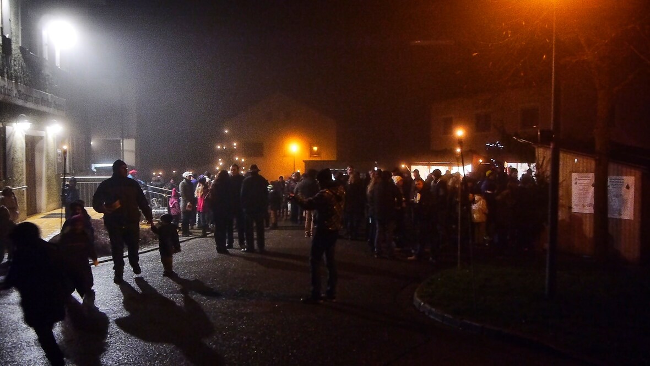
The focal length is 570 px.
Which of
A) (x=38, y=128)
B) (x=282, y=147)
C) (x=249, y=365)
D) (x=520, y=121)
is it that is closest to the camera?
(x=249, y=365)

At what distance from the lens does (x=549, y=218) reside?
847 centimetres

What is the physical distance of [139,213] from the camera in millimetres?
9945

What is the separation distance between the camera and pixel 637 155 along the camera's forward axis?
46.5 feet

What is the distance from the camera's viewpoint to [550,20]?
10.8 m

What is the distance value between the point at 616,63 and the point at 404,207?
207 inches

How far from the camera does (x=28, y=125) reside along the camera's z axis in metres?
17.2

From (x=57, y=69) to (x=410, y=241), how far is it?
14.3 meters

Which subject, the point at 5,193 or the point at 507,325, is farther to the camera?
the point at 5,193

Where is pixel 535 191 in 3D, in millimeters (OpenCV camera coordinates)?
(4782, 194, 12898)

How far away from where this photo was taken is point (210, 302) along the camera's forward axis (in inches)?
328

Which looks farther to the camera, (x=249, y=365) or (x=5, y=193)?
(x=5, y=193)

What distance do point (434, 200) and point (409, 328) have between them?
16.0ft

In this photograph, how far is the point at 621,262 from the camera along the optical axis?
1184cm

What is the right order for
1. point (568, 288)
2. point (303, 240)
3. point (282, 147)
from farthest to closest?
point (282, 147) > point (303, 240) > point (568, 288)

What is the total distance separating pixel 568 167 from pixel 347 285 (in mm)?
6489

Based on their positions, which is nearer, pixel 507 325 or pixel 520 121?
pixel 507 325

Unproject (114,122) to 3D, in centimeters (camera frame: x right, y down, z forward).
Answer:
(-1604, -463, 4316)

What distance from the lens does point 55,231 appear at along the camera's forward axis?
15.3m

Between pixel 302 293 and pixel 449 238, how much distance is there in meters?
4.93

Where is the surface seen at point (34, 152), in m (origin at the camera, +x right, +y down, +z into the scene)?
(-9.54, -1.01, 18.64)

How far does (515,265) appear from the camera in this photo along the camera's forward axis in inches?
444

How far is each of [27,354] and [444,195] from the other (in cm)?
803
